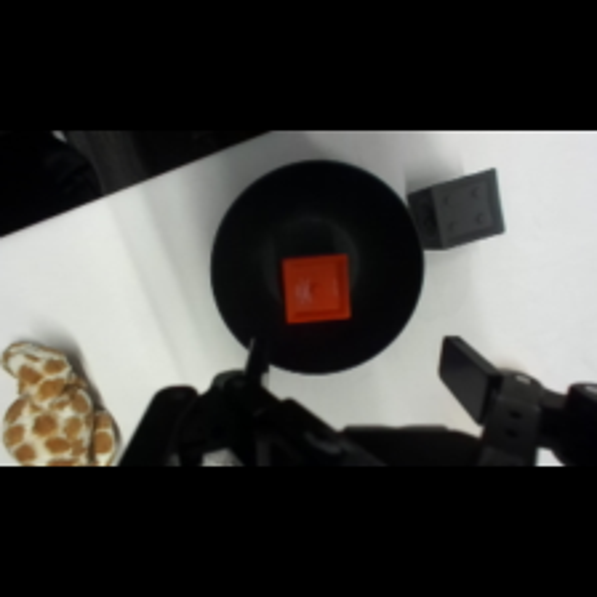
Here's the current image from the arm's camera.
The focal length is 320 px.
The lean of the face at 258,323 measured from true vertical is 27°.
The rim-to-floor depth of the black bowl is 63 mm.
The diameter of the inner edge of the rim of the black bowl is 168 mm.
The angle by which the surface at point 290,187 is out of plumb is 21°.
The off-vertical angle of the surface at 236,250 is 24°.
